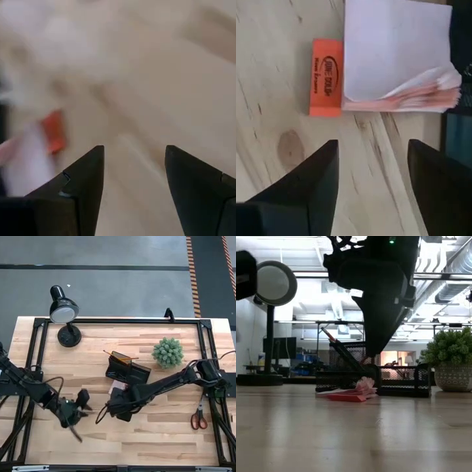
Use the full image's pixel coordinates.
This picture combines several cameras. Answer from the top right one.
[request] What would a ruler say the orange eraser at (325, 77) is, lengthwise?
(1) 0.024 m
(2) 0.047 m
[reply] (2)
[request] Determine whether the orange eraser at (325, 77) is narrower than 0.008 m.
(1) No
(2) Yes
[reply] (1)
